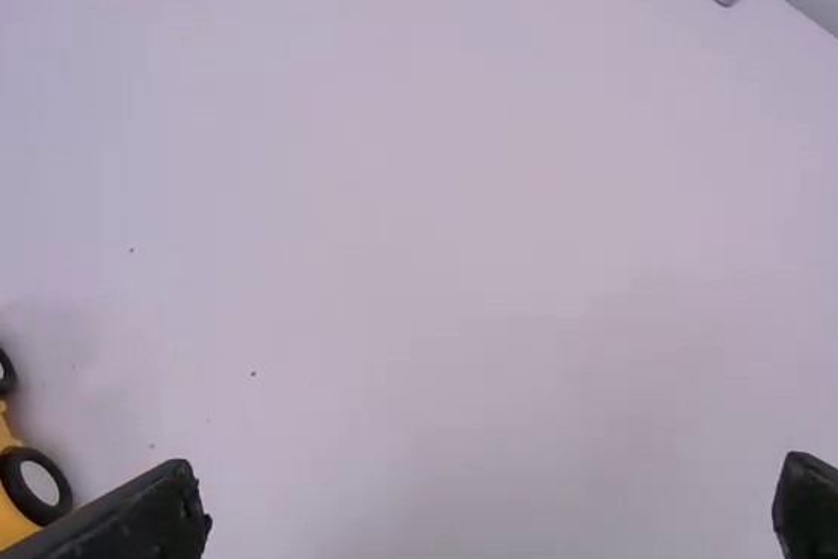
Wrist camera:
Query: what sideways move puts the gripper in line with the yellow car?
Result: left by 5.4 inches
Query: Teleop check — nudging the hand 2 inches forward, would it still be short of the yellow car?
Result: yes
